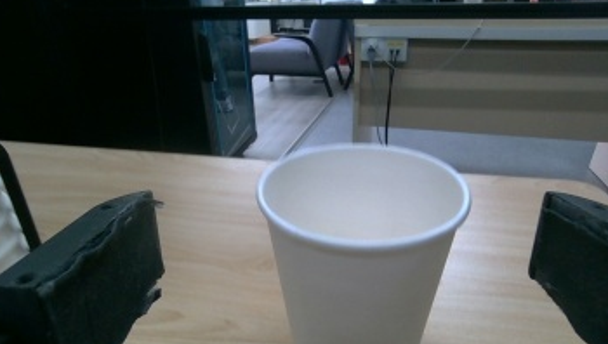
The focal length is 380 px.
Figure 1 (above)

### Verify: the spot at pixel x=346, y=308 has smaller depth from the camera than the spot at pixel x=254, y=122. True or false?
True

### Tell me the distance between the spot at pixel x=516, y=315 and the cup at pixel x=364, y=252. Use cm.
16.7

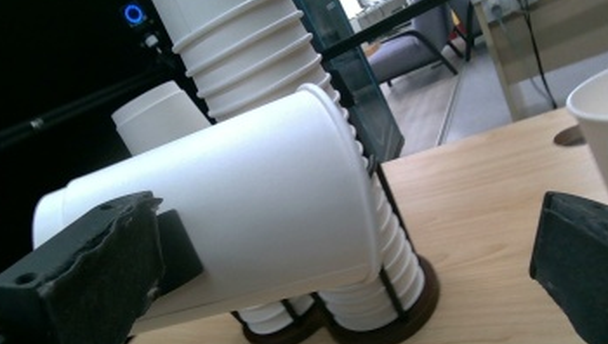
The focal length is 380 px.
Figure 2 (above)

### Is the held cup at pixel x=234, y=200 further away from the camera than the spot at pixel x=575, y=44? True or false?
False

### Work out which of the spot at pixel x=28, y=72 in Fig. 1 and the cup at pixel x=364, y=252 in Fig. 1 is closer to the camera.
cup at pixel x=364, y=252 in Fig. 1

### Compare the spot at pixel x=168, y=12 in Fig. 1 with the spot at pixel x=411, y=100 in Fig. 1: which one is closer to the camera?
spot at pixel x=168, y=12 in Fig. 1

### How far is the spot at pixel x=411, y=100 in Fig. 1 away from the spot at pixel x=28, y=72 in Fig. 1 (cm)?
128.8

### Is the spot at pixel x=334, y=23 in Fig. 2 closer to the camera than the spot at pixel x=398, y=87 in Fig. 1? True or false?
False

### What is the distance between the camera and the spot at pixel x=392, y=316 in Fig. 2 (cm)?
28.6

